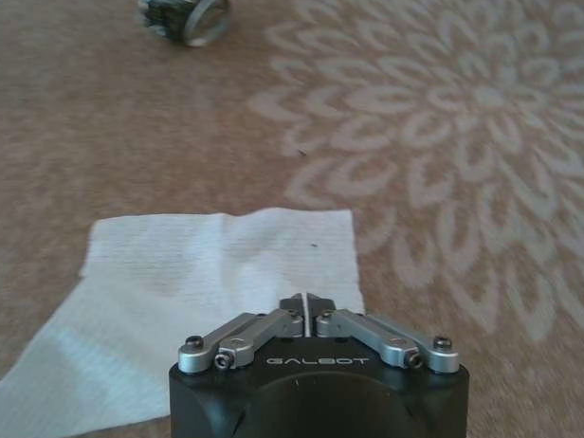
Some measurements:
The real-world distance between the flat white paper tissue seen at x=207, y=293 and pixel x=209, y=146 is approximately 5.0 in.
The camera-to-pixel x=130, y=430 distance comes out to 8.1 in.
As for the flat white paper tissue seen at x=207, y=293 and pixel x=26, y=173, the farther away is pixel x=26, y=173.
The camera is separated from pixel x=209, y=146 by 12.0 in.
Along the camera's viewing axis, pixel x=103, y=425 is 8.1 in out.
